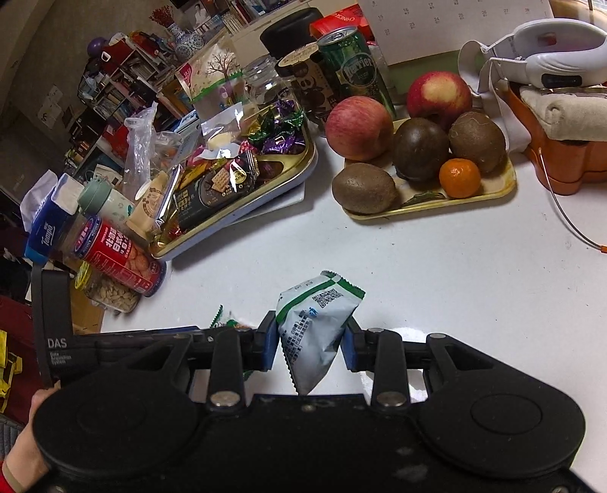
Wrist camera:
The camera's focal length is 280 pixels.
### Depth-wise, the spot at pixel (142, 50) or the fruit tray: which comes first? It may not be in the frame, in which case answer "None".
fruit tray

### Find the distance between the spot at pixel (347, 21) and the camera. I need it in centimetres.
41.8

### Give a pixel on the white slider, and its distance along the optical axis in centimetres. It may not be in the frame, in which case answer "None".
None

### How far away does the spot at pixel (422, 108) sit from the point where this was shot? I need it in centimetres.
25.3

